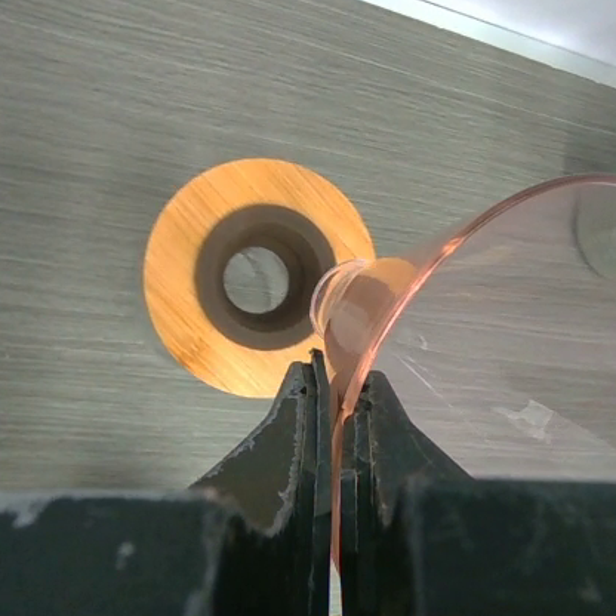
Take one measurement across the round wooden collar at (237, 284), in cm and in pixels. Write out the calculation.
Real size ~ 9.7 cm
Endpoints: (187, 370), (306, 169)
Apparent size = sqrt((306 - 187)**2 + (370 - 169)**2) = 234 px
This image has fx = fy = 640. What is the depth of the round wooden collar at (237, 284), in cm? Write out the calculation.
Depth = focal length * real size / apparent size = 640 * 9.7 / 234 = 26.5 cm
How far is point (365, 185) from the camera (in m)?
0.444
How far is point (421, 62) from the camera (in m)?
0.463
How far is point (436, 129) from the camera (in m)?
0.467
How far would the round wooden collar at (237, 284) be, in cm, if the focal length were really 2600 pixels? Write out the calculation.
Depth = focal length * real size / apparent size = 2600 * 9.7 / 234 = 107.8 cm
